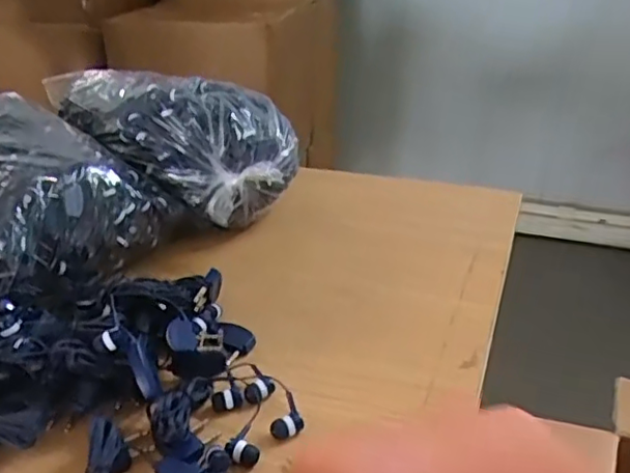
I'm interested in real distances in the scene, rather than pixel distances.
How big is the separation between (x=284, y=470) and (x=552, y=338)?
1.379m

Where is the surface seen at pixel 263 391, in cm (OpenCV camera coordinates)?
(-3.1, 9.5, 38.8)

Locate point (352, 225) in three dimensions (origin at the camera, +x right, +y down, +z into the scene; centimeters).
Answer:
(3.5, -1.0, 60.0)

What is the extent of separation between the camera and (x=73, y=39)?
1.392 meters

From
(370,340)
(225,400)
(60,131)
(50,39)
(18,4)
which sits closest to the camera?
(225,400)

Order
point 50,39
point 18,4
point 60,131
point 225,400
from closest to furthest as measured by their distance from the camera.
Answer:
point 225,400 → point 60,131 → point 50,39 → point 18,4

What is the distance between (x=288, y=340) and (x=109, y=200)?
176 mm

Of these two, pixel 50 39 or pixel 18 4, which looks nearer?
pixel 50 39

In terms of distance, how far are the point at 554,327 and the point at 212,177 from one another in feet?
4.213

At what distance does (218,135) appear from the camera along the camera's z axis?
50.7 cm

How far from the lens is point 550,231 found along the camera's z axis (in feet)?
6.500

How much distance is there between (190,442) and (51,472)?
0.079m

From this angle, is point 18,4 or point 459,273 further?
point 18,4

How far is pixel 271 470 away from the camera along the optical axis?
34.4cm

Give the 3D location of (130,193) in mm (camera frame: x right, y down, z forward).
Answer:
(-147, -34, 497)

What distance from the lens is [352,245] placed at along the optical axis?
0.576 m

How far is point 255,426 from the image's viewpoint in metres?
0.369

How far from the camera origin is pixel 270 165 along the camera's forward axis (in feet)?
1.731

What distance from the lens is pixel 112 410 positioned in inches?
14.75

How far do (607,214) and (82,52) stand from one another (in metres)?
1.525

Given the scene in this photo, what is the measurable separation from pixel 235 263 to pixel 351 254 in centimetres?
10.3

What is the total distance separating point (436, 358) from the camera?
0.430 m

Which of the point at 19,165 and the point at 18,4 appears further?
the point at 18,4
